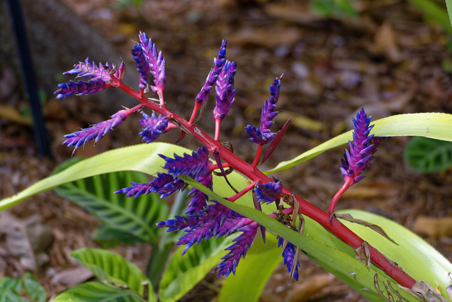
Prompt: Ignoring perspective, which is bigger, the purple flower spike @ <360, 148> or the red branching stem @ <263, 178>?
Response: the red branching stem

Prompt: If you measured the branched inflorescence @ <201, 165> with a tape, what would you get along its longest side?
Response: approximately 0.430 meters

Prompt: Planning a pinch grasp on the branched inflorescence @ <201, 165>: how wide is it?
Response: approximately 0.199 meters

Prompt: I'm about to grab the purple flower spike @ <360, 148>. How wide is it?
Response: approximately 0.030 meters

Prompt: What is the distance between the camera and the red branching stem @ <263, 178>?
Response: approximately 0.567 meters

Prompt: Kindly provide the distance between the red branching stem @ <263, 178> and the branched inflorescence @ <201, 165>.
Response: approximately 0.084 meters

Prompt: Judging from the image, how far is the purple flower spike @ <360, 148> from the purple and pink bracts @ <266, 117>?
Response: approximately 0.113 meters

